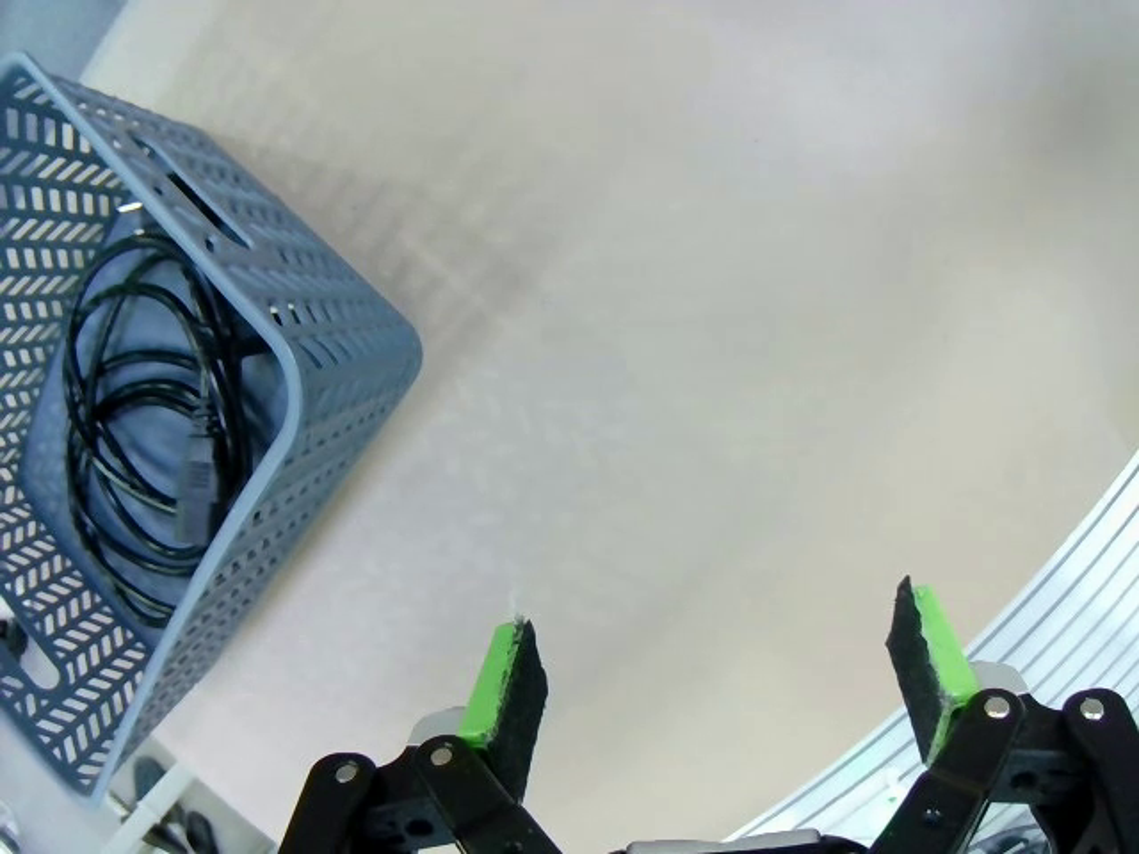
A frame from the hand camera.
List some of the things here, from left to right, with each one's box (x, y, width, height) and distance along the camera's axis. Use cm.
gray plastic basket: [0, 55, 422, 742]; 22.3 cm
coiled black cable: [62, 231, 189, 397]; 30.8 cm

